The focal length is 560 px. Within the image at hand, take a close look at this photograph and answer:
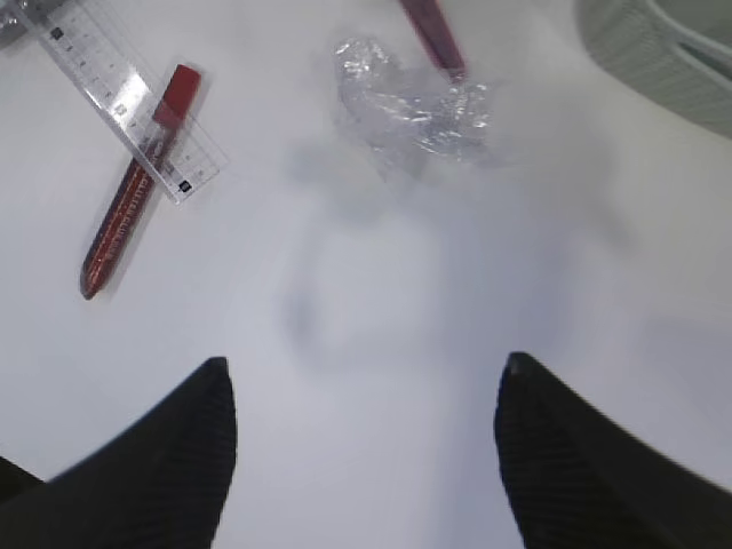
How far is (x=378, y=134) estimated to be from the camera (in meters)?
0.30

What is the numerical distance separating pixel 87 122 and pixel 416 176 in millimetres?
178

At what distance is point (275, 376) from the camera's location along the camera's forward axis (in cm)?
30.5

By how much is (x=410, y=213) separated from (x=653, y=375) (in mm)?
158

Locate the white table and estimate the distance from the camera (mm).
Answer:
(376,286), 304 mm

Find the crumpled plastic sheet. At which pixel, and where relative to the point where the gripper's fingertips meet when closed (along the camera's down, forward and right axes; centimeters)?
(411, 105), offset (-10.5, 18.1, 2.4)

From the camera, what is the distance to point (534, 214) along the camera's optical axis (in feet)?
1.00

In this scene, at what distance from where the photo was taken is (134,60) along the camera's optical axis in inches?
11.79

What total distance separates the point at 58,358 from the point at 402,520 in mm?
205

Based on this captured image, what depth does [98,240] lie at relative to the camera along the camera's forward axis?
29.0 cm

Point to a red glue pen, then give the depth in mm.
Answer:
(135, 193), 291 mm

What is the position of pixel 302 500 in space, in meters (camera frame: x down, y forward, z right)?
(0.134, 0.306, -0.036)

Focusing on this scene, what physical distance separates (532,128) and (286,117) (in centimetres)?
13.2

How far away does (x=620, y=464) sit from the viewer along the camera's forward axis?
77mm

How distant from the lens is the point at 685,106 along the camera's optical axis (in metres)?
0.28

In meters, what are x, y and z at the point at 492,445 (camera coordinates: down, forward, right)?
(0.105, 0.306, 0.067)

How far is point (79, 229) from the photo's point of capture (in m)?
0.30

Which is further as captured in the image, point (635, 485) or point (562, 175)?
point (562, 175)

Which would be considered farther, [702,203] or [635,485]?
[702,203]
